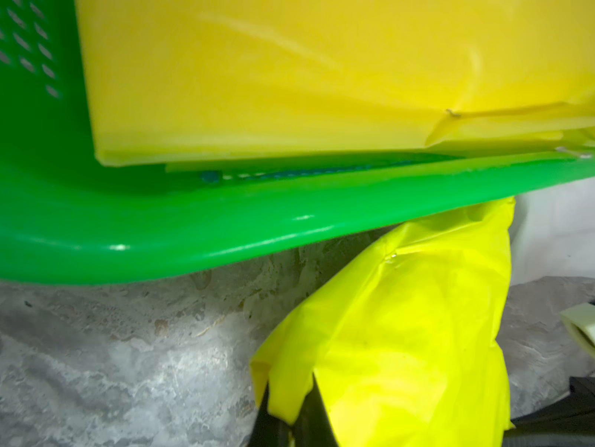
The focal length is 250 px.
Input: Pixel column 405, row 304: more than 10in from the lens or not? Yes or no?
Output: no
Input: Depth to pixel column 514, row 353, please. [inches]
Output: approximately 11.1in
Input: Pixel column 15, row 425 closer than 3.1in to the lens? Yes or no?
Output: no
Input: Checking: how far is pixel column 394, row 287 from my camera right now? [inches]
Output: approximately 5.6in
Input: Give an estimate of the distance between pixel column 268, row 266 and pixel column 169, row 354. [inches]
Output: approximately 2.8in
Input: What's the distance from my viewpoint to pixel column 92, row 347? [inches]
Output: approximately 4.9in
